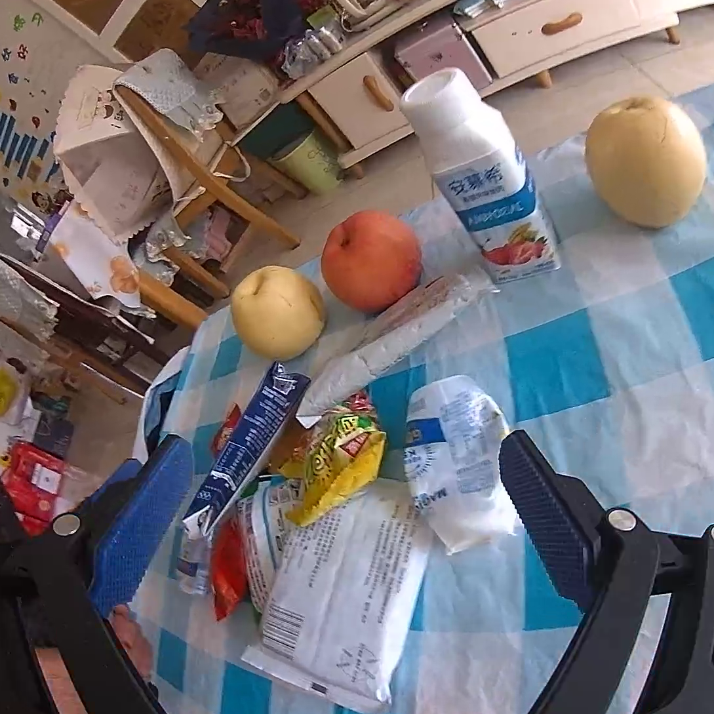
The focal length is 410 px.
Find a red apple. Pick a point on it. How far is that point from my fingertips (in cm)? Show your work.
Where the fingertips would meet: at (353, 439), depth ≈ 12.9 cm
Red apple: at (370, 256), depth ≈ 27.6 cm
Ahead = object depth - fingertip depth = 27.6 - 12.9 = 14.7 cm
Right of the fingertips ≈ 1.3 cm
Down from the fingertips ≈ -8.6 cm
Total distance = sqrt(ahead^2 + right^2 + down^2) = sqrt(14.7^2 + 1.3^2 + (-8.6)^2) = 17.1 cm
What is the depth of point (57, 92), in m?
1.38
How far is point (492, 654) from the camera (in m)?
0.14
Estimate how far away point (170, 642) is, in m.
0.26
